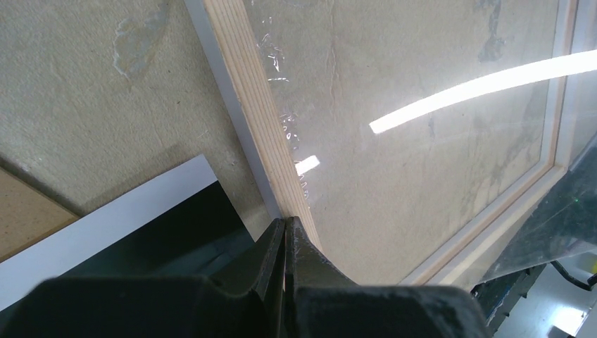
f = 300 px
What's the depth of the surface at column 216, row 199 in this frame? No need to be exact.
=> roughly 140 millimeters
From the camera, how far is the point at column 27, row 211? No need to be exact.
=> roughly 106 millimeters
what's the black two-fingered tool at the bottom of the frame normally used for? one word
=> Gripping
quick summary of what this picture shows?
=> A black gripper with its fingertips at the edge of a light wooden frame holding a clear, shiny panel, with a dark panel with a white border lying nearby on a worn, stained surface.
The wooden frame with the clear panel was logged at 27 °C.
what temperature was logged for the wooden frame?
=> 27 °C
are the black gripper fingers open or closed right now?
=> Closed, tips together
